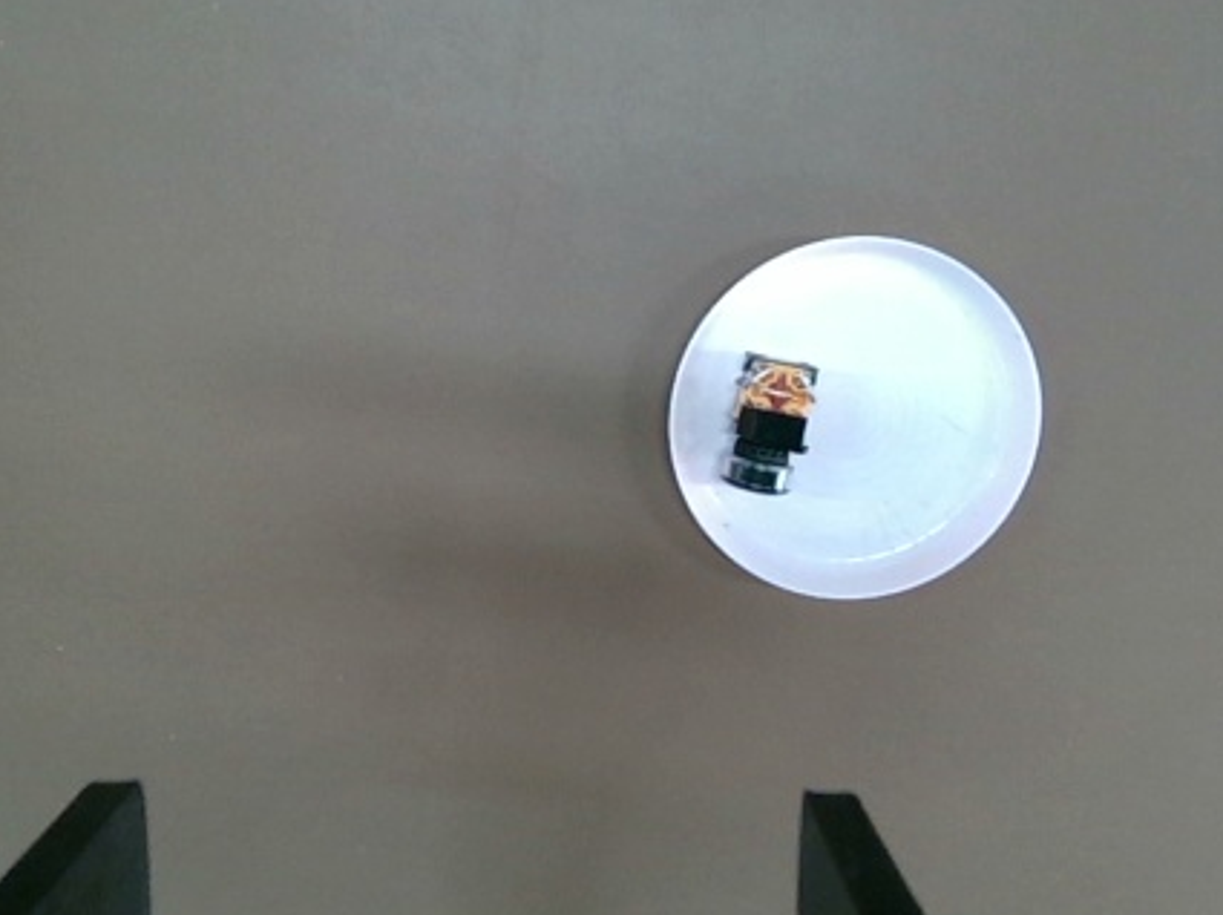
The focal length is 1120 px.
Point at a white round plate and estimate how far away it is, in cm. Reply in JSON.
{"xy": [925, 430], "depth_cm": 56.8}
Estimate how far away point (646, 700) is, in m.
0.605
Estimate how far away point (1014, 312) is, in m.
0.559
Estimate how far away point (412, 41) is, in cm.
54.0
